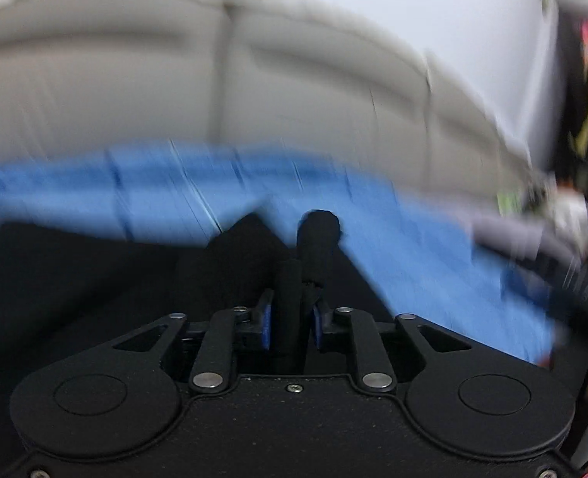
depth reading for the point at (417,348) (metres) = 0.07
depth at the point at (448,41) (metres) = 0.80
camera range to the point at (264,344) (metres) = 0.10
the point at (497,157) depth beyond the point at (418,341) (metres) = 1.03
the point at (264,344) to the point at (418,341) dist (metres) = 0.05
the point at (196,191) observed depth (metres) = 0.37
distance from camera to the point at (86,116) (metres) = 0.34
